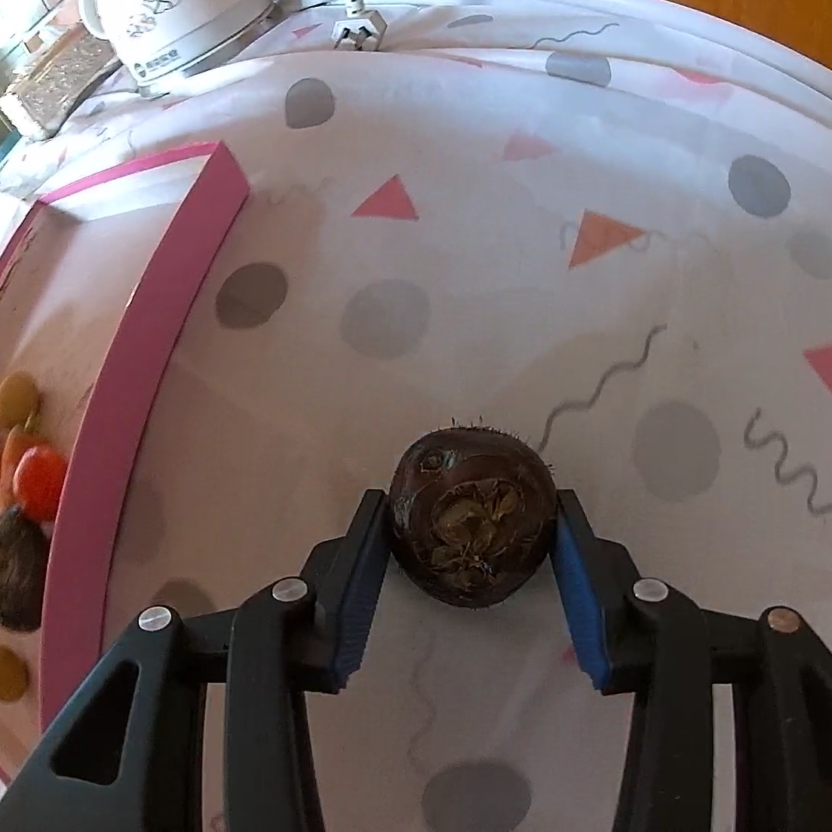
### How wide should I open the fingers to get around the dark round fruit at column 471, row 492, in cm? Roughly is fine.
I'd put it at 4 centimeters.

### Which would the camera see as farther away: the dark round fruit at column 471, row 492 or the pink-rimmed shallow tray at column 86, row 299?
The pink-rimmed shallow tray is farther.

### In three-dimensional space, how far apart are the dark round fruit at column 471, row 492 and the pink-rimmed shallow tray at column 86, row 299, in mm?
My estimate is 215 millimeters.

